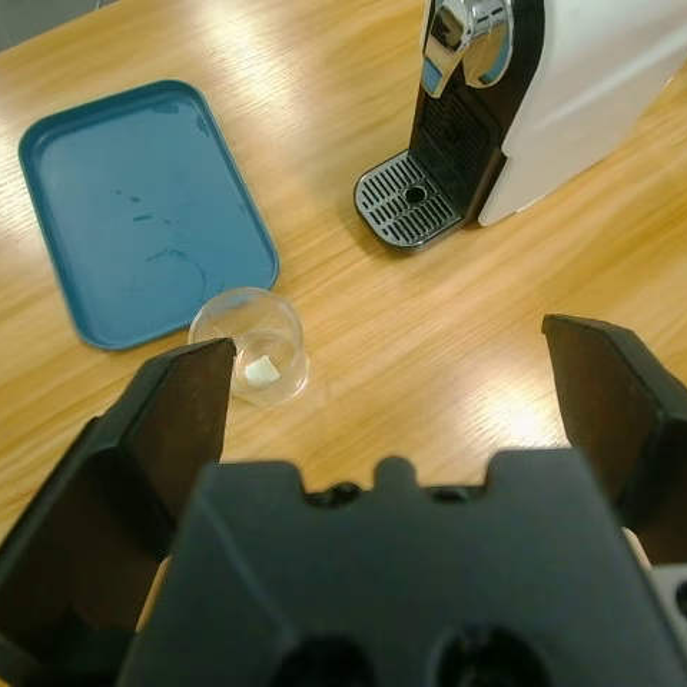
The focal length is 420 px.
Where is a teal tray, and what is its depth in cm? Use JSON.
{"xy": [139, 199], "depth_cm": 37.9}
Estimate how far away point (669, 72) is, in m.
0.328
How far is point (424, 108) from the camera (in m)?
0.335
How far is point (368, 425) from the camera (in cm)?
35.5
